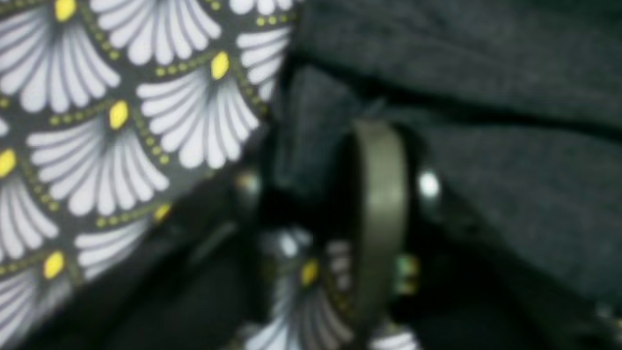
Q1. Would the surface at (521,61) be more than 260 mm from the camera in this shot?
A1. No

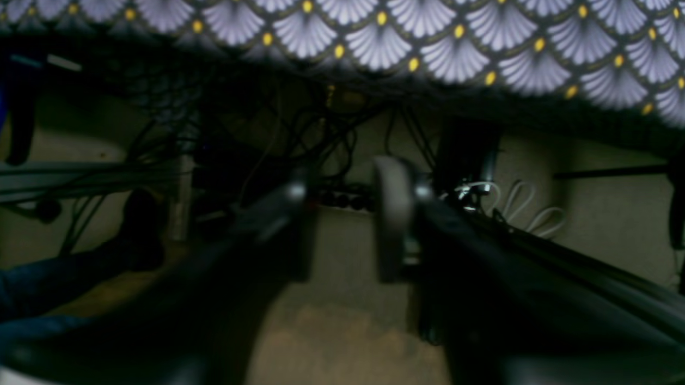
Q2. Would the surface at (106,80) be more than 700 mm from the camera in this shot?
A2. No

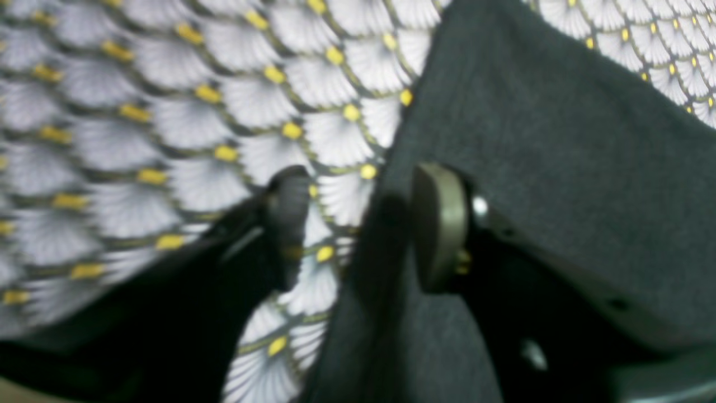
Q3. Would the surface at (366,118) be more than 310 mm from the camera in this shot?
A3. No

